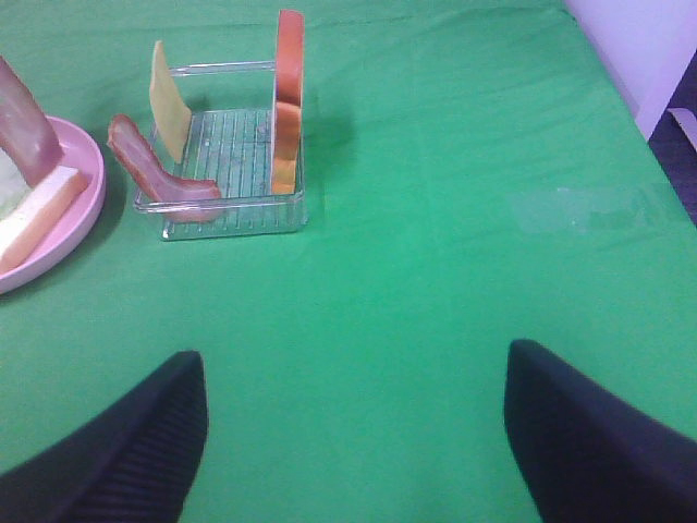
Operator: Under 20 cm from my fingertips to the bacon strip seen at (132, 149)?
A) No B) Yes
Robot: A)
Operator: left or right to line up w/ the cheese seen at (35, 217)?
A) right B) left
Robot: B)
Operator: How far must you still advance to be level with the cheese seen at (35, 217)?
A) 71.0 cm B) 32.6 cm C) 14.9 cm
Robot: B)
